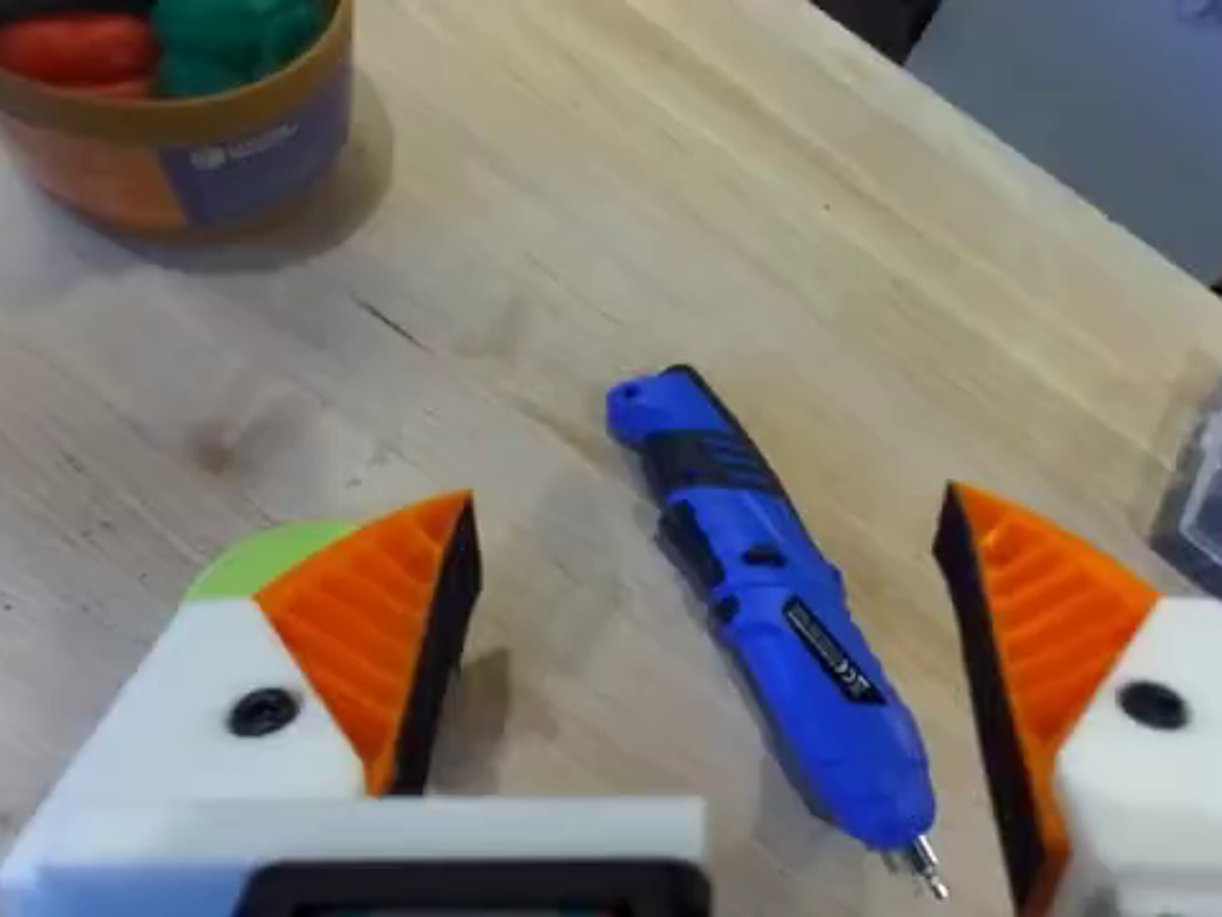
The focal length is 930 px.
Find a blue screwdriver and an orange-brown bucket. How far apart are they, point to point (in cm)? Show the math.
Blue screwdriver: pixel (843, 729), depth ~ 33.8 cm
Orange-brown bucket: pixel (169, 166), depth ~ 31.7 cm
Offset across the image ~ 30.6 cm
Depth offset = 33.8 - 31.7 = 2.1 cm
Straight-line distance = sqrt(offset across the image**2 + depth offset**2) = sqrt(30.6**2 + 2.1**2) = 30.7 cm
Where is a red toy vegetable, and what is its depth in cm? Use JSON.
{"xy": [72, 49], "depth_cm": 32.3}
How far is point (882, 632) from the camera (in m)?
0.40
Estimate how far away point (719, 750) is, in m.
0.36
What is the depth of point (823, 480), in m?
0.42
